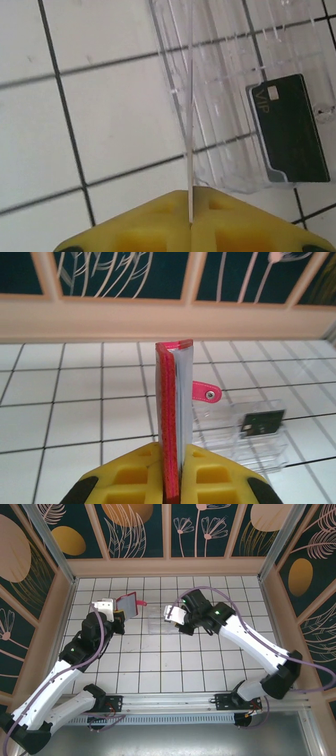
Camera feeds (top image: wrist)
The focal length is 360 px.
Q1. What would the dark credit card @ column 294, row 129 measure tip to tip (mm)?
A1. It comes to about 83mm.

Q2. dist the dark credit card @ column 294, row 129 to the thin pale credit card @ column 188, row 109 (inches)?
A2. Just about 4in.

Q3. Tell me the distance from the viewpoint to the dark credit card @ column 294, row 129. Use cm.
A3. It's 28cm away.

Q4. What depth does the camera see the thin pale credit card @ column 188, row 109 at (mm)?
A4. It's roughly 337mm from the lens.

